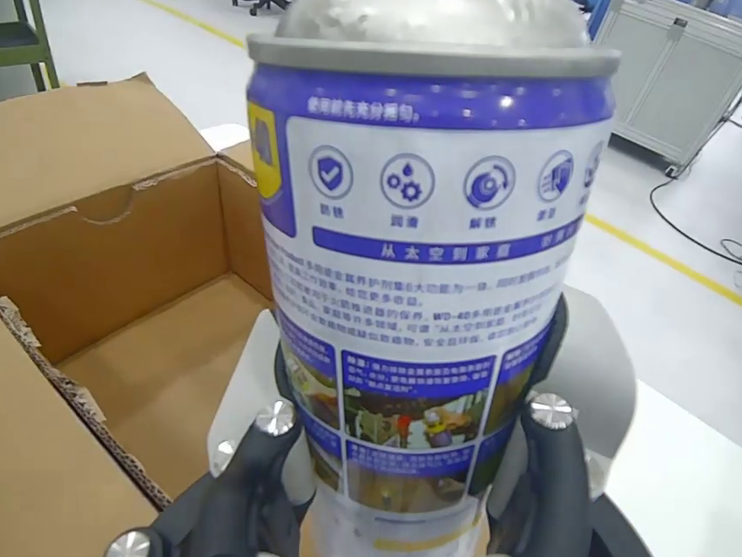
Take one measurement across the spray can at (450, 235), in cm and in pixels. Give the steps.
Physical size: about 5.7 cm
Edges: (268, 252), (582, 223)
Size in pixels = sqrt((582 - 268)^2 + (252 - 223)^2) = 315 px
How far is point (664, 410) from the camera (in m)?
0.505
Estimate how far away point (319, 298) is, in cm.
7.2
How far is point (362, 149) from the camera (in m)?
0.056
